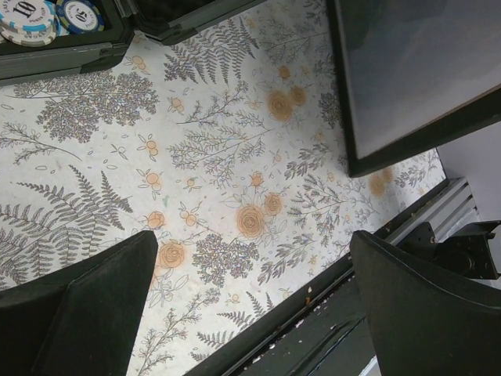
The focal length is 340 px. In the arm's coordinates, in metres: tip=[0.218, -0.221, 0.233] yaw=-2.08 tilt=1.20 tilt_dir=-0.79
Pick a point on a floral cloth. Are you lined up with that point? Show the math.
Floral cloth: at (181, 145)
Where the gripper would land if lowered vertically: (128, 254)
Gap right in the image ≈ 0.045 m
Gap up in the image ≈ 0.122 m
Image right, in the arm's axes = (cos(yaw), sin(yaw)) = (cos(-2.08), sin(-2.08)) = (-0.487, -0.873)
Image up, in the arm's axes = (-sin(yaw), cos(yaw)) = (0.873, -0.487)
Move = gap right × image right + gap up × image up = 0.045 × (-0.487, -0.873) + 0.122 × (0.873, -0.487) = (0.085, -0.099) m
Goal = tip + move = (0.218, -0.221) + (0.085, -0.099) = (0.303, -0.320) m
Distance to move = √(0.085² + (-0.099)²) = 0.130 m
Lined up (within 0.02 m)? 0.130 ≥ 0.02, so no
